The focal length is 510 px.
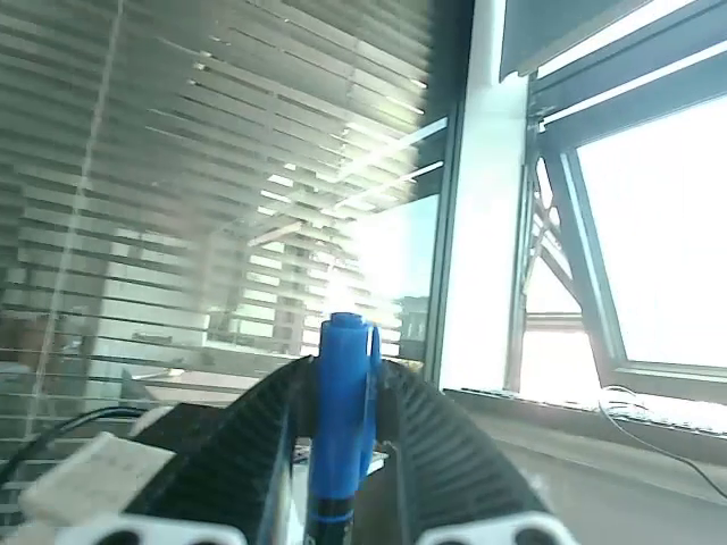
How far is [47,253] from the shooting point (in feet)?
1.917

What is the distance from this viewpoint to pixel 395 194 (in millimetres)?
861

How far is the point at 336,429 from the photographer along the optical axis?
123 mm

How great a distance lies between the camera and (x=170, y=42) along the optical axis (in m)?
0.676

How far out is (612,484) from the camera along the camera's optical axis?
528mm

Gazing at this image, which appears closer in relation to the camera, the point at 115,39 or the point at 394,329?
the point at 115,39

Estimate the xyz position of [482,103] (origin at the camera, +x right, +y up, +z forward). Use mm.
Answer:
(192, 311, 943)

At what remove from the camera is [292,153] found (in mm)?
761

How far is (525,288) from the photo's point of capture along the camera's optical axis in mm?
952

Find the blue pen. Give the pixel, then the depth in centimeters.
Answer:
(340,397), 12.3 centimeters

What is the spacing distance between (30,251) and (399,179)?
20.97 inches

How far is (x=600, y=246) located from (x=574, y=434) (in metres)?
0.529

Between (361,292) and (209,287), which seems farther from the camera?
(361,292)

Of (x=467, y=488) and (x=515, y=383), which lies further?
(x=515, y=383)

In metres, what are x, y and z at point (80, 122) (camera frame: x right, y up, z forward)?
(-0.353, 0.179, 0.610)

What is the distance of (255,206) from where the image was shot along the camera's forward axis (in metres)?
0.725

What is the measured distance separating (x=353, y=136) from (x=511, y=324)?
1.418 ft

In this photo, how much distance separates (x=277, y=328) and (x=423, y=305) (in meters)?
0.263
